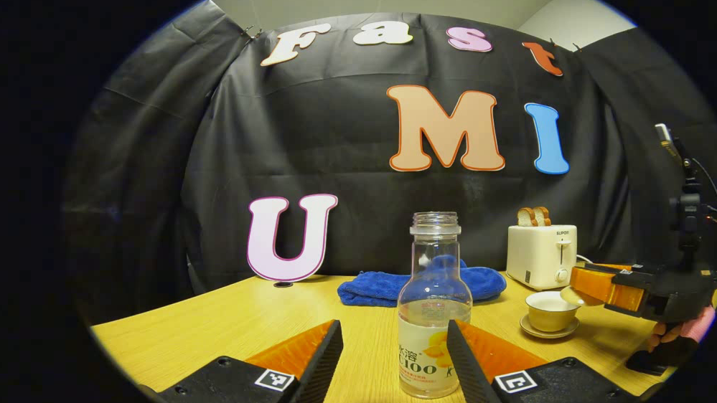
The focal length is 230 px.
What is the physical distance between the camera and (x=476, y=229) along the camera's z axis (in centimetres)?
58.1

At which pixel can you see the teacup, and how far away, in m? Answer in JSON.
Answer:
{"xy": [550, 310], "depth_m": 0.164}

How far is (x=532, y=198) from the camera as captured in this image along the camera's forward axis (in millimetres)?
569

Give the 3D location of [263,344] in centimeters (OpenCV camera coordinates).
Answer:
(-14.0, 21.0, 23.5)

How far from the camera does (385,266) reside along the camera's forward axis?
2.018ft

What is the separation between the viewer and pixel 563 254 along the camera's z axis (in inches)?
12.49

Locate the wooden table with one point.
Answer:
(176, 333)

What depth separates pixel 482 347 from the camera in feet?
0.27

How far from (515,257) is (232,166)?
2.943ft

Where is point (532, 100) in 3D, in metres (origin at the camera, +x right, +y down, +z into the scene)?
(0.602, -0.451, 0.586)

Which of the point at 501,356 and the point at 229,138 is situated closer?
the point at 501,356

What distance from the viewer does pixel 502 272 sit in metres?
0.54

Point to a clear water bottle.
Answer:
(434,305)

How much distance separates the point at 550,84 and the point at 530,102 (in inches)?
7.47

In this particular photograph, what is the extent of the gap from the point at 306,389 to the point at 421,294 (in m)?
0.10

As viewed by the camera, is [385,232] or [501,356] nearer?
[501,356]

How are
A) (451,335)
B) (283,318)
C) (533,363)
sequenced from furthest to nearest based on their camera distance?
(283,318)
(451,335)
(533,363)

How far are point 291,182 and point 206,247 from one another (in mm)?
407

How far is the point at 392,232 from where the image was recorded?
0.62 metres

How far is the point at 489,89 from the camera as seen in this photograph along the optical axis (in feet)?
2.03
